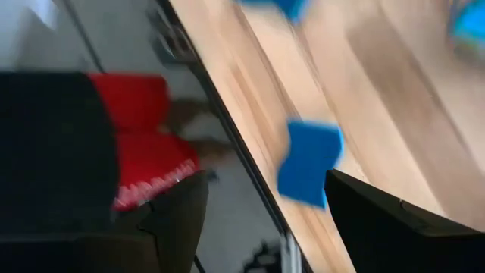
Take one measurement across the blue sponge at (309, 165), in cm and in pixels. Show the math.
Real size ≈ 10.9 cm
Edge pixels: (302, 202), (318, 122)
Apparent size = sqrt((318 - 302)^2 + (202 - 122)^2) = 82 px
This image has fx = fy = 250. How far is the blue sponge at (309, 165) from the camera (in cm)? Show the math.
Distance from the camera = focal length * real size / apparent size = 250 * 10.9 / 82 = 33.2 cm
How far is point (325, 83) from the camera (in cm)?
28.3
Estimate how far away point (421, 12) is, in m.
0.223
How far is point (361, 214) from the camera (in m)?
0.079
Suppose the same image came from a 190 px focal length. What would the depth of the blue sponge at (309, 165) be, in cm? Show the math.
Distance from the camera = focal length * real size / apparent size = 190 * 10.9 / 82 = 25.3 cm
